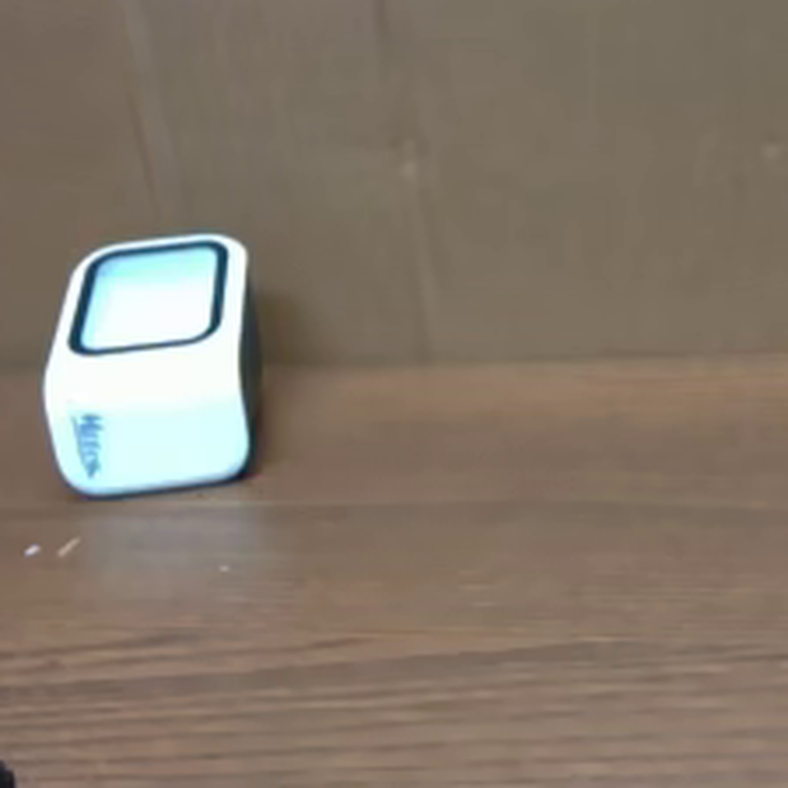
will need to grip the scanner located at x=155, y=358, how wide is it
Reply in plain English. The width across the scanner located at x=155, y=358 works out to 9.4 centimeters.
